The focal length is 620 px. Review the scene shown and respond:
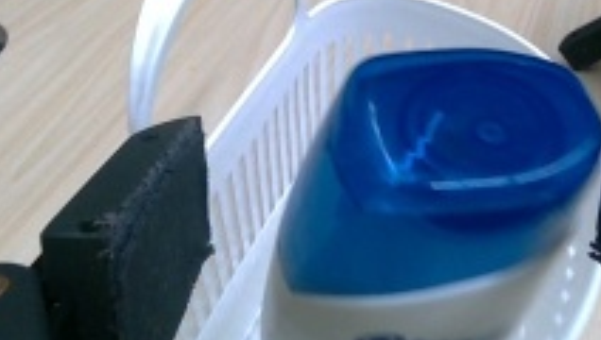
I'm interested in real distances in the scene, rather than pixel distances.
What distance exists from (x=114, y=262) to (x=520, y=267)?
0.220ft

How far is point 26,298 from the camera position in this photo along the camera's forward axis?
0.219 ft

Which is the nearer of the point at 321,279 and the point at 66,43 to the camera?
the point at 321,279

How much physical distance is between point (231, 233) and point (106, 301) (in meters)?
0.139

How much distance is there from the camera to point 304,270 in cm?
11.3

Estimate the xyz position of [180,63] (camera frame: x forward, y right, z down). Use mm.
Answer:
(344, -66, -59)

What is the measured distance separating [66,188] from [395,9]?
0.172 m

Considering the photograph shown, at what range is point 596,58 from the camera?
13.14 inches

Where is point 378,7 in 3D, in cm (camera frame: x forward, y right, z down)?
(22.3, 2.9, -6.1)

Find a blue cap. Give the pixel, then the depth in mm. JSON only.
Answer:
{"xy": [432, 188], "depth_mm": 91}

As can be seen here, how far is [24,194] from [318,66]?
0.156 m

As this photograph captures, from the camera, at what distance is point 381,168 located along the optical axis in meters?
0.094

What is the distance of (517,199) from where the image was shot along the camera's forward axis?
91mm

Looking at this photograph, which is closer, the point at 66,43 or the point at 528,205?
the point at 528,205

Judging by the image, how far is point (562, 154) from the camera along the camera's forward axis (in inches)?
3.60

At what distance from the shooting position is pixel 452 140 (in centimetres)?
9.5

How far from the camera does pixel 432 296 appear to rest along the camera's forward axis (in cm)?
10.6
